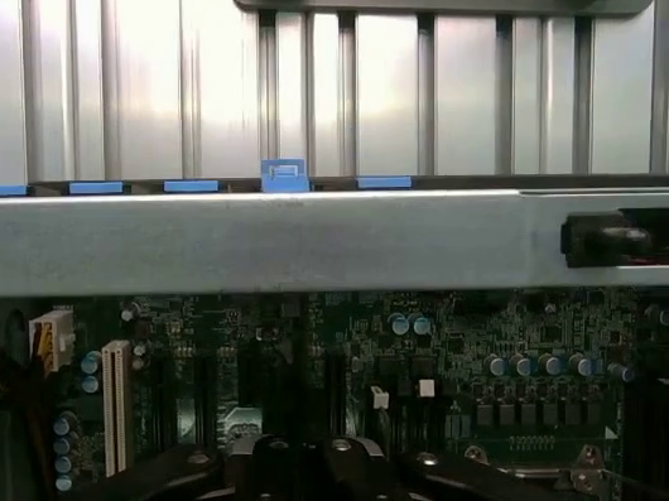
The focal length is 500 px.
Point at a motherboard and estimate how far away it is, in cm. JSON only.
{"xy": [508, 380], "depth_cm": 23.5}
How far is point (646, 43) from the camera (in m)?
0.248
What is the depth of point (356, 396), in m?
0.236
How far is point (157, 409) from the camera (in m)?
0.236
